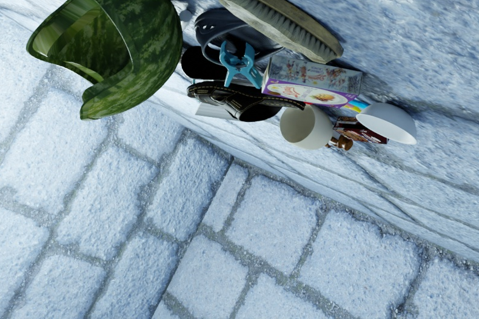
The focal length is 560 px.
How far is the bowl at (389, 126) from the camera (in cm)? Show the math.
Opposite edges: (356, 115), (416, 142)
Physical size across the view: about 11.4 cm
Apparent size = sqrt((416 - 356)^2 + (142 - 115)^2) = 66 px
Depth = focal length * physical size / apparent size = 560 * 11.4 / 66 = 96.7 cm
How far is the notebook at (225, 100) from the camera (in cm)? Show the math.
Opposite edges: (187, 94), (263, 105)
Physical size across the view: about 18.1 cm
Apparent size = sqrt((263 - 187)^2 + (105 - 94)^2) = 77 px
Depth = focal length * physical size / apparent size = 560 * 18.1 / 77 = 131.6 cm
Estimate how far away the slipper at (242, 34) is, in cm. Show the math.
Opposite edges: (197, 16), (262, 59)
Physical size across the view: about 12.8 cm
Apparent size = sqrt((262 - 197)^2 + (59 - 16)^2) = 78 px
Depth = focal length * physical size / apparent size = 560 * 12.8 / 78 = 91.9 cm
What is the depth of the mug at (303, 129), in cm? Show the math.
Opposite edges: (279, 126), (333, 126)
Physical size across the view: about 11.9 cm
Apparent size = 333 - 279 = 54 px
Depth = focal length * physical size / apparent size = 560 * 11.9 / 54 = 123.4 cm
